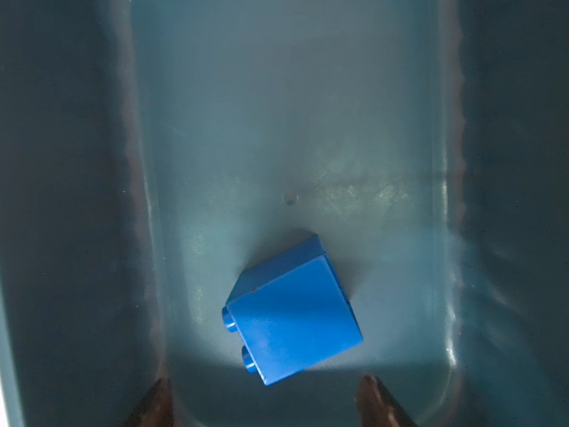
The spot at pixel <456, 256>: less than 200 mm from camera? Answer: yes
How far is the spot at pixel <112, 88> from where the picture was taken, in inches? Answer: about 5.2 in
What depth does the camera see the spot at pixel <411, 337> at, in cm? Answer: about 15.0 cm
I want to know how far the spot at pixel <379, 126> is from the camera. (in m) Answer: about 0.138 m
